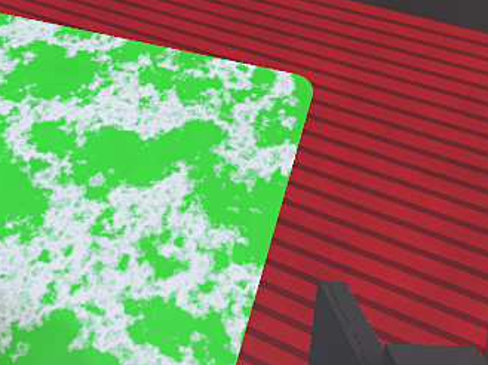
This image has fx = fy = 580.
pixel 362,80 horizontal offset from tool tip: 6.9 in right.
pixel 362,80 depth (from camera): 18.5 in.
estimated depth of pixel 159,180: 17.0 in.
pixel 159,180 left or right of hand: Right.
